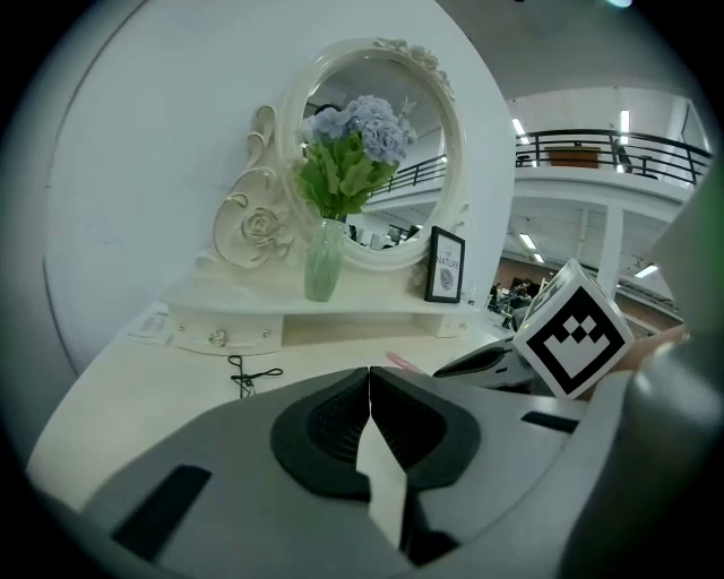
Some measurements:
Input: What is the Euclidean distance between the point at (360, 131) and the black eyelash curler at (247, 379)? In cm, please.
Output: approx 32.5 centimeters
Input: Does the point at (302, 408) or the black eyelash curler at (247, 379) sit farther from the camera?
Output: The black eyelash curler at (247, 379) lies farther out.
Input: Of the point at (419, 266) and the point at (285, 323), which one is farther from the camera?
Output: I'd go with the point at (419, 266).
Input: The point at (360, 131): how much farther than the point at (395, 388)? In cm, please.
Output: The gap is 7.0 centimeters.
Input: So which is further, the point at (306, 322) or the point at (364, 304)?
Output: The point at (306, 322) is farther.
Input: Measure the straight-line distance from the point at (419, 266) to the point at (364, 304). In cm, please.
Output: About 24.4 centimeters apart.
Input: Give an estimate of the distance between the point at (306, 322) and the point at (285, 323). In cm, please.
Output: Straight line: 4.6 centimeters.
